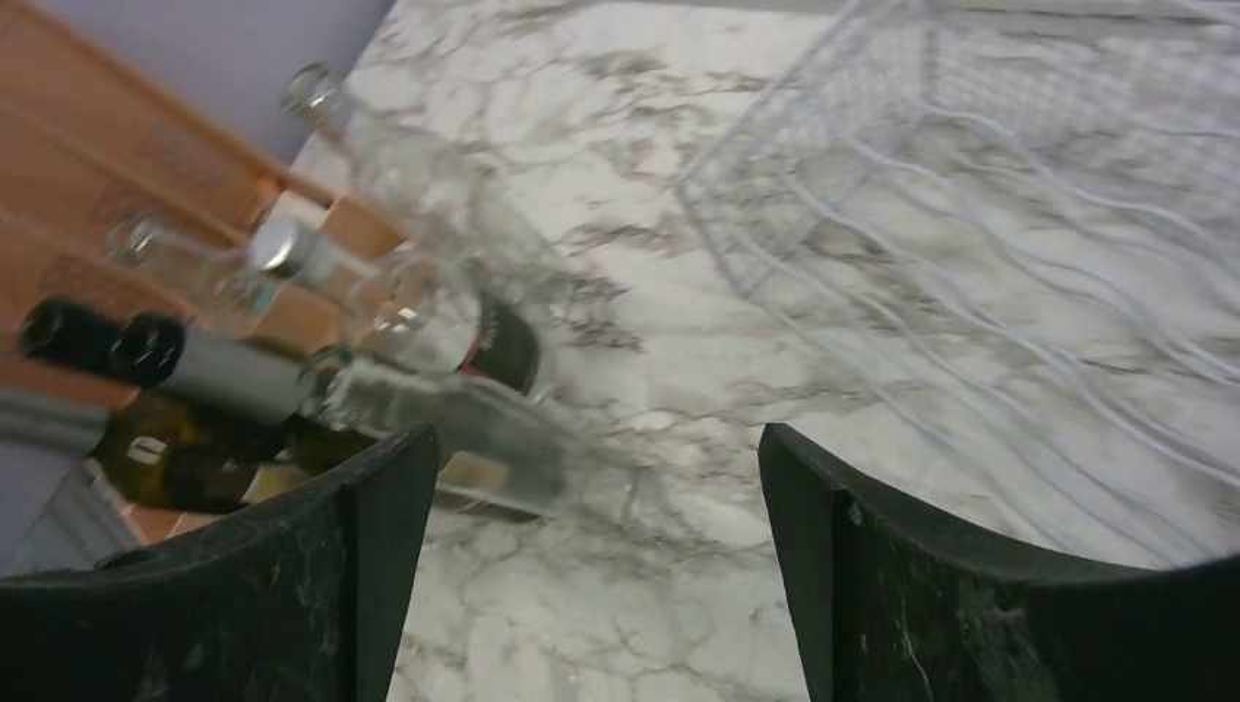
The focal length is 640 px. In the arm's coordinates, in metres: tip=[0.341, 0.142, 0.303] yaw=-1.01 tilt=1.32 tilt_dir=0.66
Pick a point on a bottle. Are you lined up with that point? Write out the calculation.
Bottle: at (427, 322)
Going straight down, the gripper lands at: (791, 564)
Error right in the image: about -0.183 m
Error up in the image: about 0.136 m
Image right, in the arm's axes = (cos(yaw), sin(yaw)) = (cos(-1.01), sin(-1.01)) = (0.532, -0.847)
Image up, in the arm's axes = (-sin(yaw), cos(yaw)) = (0.847, 0.532)
Move = error right * image right + error up * image up = -0.183 * (0.532, -0.847) + 0.136 * (0.847, 0.532) = (0.018, 0.227) m
Target = tip + move = (0.341, 0.142) + (0.018, 0.227) = (0.359, 0.369) m
Distance to move = sqrt(0.018^2 + 0.227^2) = 0.228 m
Lined up (within 0.02 m)? 0.228 >= 0.02, so no
